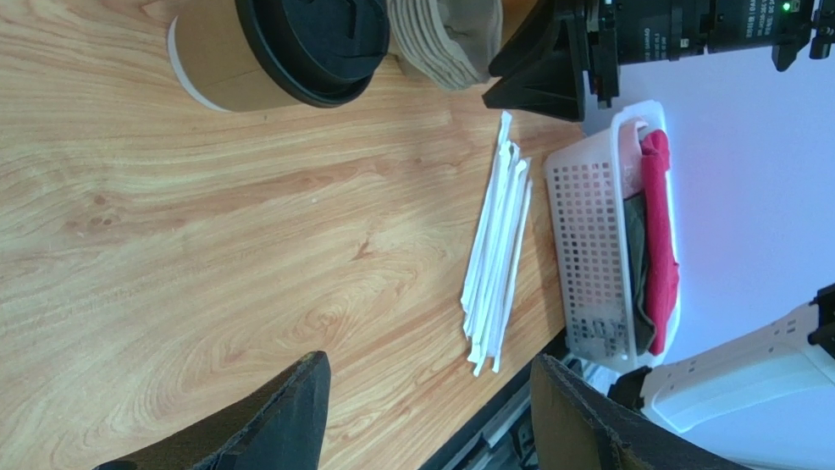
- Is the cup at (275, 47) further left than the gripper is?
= Yes.
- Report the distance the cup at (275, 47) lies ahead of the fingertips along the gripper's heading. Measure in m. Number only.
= 0.172
